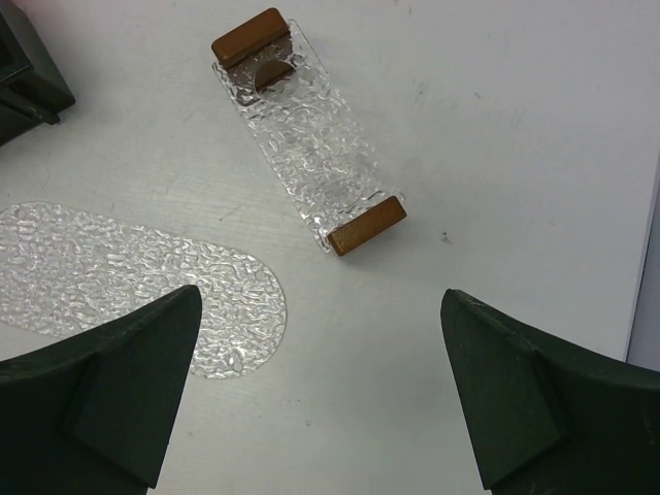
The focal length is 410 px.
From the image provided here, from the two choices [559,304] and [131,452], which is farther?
[559,304]

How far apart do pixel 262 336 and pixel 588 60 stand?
0.403m

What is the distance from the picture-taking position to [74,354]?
0.083m

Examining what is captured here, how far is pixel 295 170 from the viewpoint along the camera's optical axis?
376mm

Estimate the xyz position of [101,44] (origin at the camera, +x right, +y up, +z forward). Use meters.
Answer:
(-0.216, 0.192, 0.383)

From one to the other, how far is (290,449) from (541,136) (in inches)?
14.57

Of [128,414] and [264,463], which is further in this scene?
[264,463]

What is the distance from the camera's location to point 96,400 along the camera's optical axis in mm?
81

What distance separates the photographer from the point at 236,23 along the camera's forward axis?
1.260 feet

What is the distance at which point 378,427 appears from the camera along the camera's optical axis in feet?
1.195

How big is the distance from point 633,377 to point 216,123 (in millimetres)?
375

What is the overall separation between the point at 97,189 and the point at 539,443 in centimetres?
40.2

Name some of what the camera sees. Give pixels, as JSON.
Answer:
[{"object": "clear bumpy tray", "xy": [125, 278]}]

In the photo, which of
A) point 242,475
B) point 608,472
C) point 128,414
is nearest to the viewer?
point 608,472

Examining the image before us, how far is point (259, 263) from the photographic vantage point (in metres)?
0.371

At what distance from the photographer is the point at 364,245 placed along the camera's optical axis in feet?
1.223

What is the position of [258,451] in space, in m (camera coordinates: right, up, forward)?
(-0.063, -0.185, 0.363)

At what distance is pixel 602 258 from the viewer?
1.221 feet
